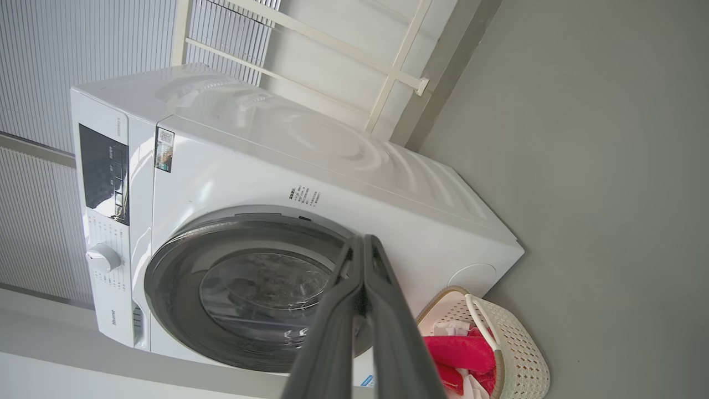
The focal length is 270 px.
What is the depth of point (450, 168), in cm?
94.0
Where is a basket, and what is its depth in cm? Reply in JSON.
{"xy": [523, 370], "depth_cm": 42.0}
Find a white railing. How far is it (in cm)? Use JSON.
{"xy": [279, 18], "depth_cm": 103.8}
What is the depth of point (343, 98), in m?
1.340
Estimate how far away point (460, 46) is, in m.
1.039
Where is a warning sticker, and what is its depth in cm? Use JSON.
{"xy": [166, 136], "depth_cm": 38.5}
